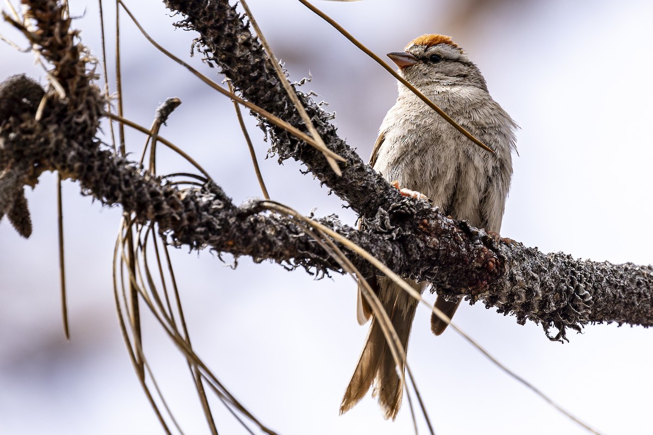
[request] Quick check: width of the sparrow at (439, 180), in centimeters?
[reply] It's about 4.6 cm across.
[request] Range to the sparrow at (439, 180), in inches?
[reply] It's roughly 11.7 in from the lens.
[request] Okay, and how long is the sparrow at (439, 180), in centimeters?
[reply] Maybe 12.4 cm.
